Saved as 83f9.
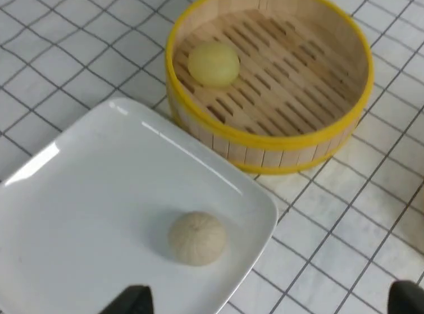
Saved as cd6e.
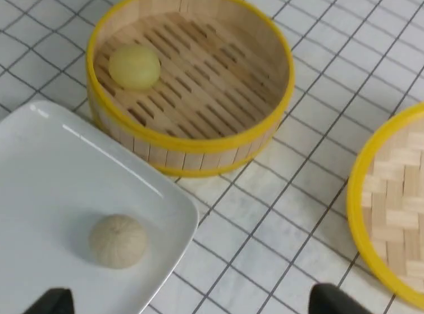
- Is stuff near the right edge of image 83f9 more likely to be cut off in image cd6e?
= no
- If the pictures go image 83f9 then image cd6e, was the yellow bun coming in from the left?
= no
